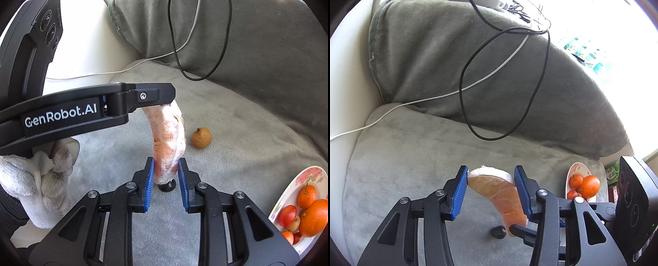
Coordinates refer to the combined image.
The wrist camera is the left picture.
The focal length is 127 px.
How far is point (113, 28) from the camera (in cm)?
22.1
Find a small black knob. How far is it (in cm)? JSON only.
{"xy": [167, 186], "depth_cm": 15.6}
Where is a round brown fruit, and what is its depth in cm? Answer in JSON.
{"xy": [201, 138], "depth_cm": 16.0}
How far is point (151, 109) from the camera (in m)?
0.119
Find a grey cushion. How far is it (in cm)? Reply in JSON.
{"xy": [235, 147], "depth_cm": 15.8}
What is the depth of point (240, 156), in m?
0.151
